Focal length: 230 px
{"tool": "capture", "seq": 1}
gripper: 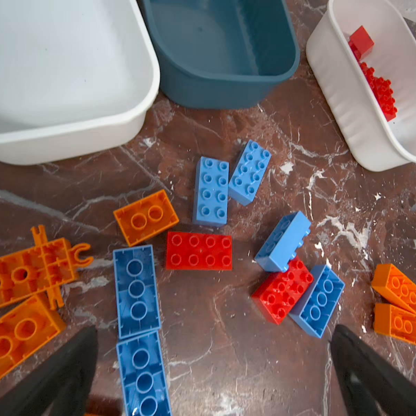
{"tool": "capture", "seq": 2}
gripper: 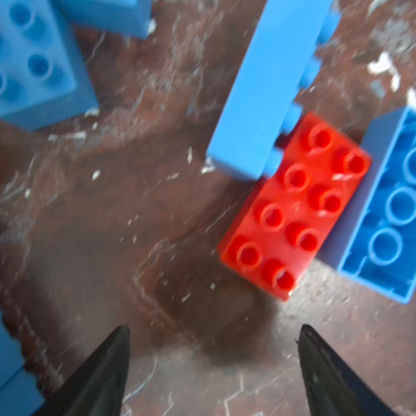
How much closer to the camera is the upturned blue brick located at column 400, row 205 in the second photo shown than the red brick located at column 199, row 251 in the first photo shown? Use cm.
12.4 cm
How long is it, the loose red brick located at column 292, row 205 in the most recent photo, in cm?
approx. 6.5 cm
